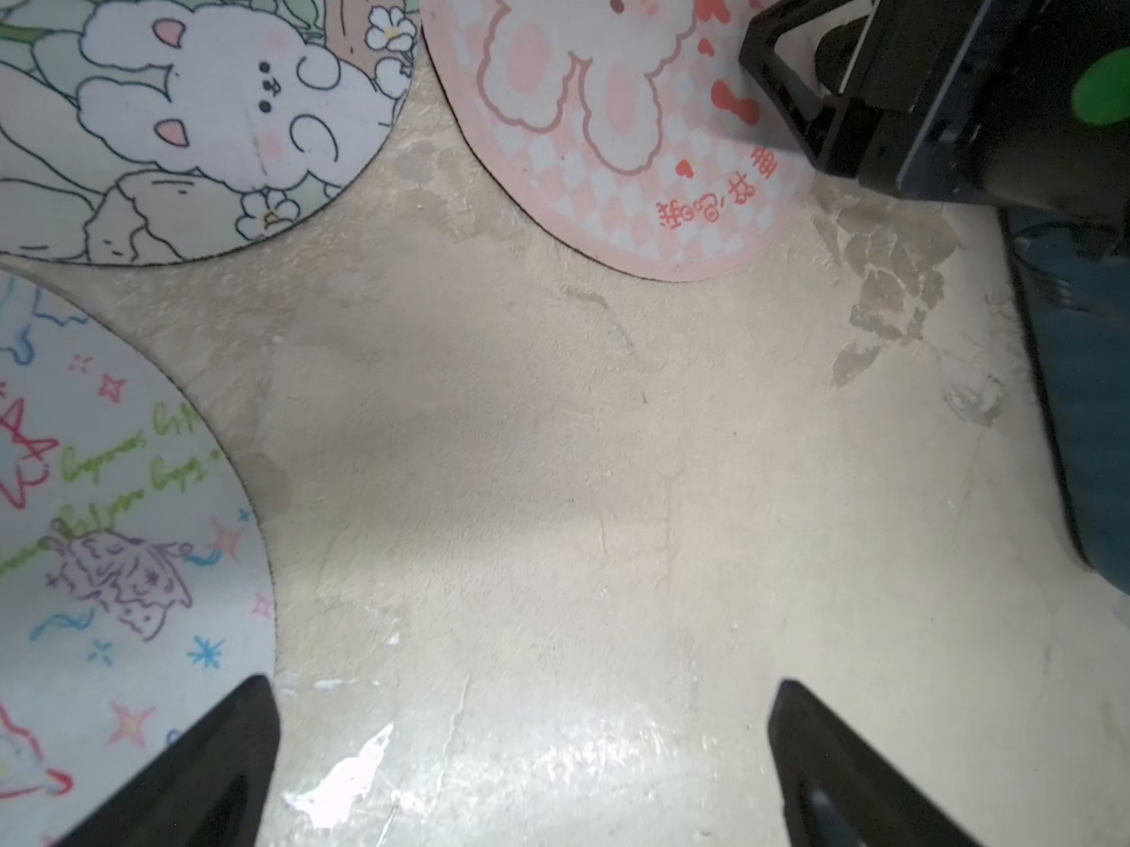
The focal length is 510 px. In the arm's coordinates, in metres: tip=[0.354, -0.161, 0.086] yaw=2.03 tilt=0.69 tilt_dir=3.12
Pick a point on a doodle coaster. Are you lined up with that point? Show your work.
Doodle coaster: pixel (51, 578)
Where the gripper would land if lowered straight down: (461, 622)
Gap right in the picture: about -0.101 m
Gap up in the picture: about 0.017 m
Picture right, in the arm's axes = (cos(yaw), sin(yaw)) = (cos(2.03), sin(2.03)) = (-0.443, 0.896)
Picture up, in the arm's axes = (-sin(yaw), cos(yaw)) = (-0.896, -0.443)
Move = gap right * picture right + gap up * picture up = -0.101 * (-0.443, 0.896) + 0.017 * (-0.896, -0.443) = (0.030, -0.098) m
Goal = tip + move = (0.354, -0.161) + (0.030, -0.098) = (0.384, -0.259) m
Length of the move = sqrt(0.030^2 + (-0.098)^2) = 0.102 m
Lined up (within 0.02 m)? 0.102 >= 0.02, so no
